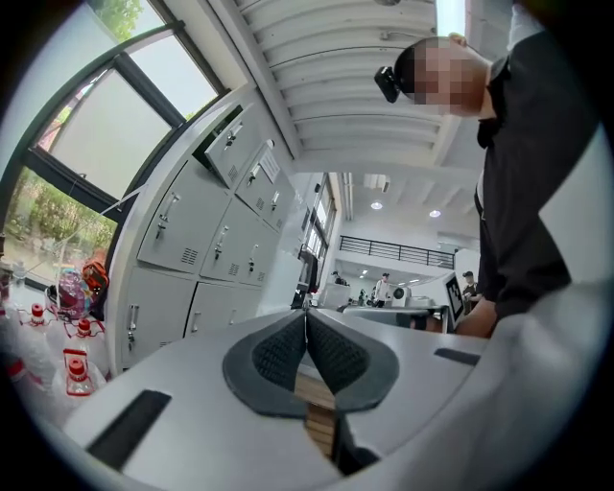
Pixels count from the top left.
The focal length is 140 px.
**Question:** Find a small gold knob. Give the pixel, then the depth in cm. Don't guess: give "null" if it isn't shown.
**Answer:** null

